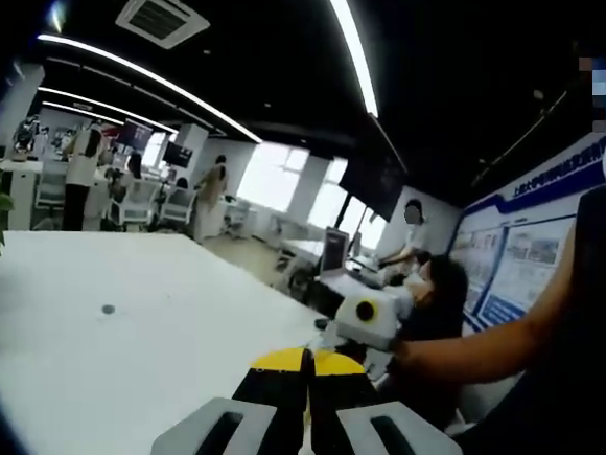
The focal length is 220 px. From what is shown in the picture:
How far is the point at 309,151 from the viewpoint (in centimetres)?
521.4

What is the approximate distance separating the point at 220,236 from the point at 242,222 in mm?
673

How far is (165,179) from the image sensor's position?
10.066ft

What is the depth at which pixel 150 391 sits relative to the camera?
23.8 centimetres

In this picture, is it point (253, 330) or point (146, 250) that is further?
point (146, 250)

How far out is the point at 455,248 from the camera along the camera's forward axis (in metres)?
3.37

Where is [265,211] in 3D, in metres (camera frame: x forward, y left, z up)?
(5.148, 0.868, 0.370)

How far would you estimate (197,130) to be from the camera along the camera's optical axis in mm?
5302

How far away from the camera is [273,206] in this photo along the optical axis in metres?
5.27

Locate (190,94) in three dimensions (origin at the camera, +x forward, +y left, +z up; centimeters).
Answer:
(316.4, 206.9, 248.8)

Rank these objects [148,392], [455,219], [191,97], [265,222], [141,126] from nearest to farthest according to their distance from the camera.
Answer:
[148,392] < [141,126] < [191,97] < [455,219] < [265,222]

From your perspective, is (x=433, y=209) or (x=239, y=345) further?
(x=433, y=209)

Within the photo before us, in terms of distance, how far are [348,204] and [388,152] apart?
0.34 m

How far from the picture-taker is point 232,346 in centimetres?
48.1

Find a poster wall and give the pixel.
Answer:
[517, 265]

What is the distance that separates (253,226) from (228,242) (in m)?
1.01

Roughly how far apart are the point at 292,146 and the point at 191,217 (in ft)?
10.03

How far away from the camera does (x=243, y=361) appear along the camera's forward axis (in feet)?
1.46
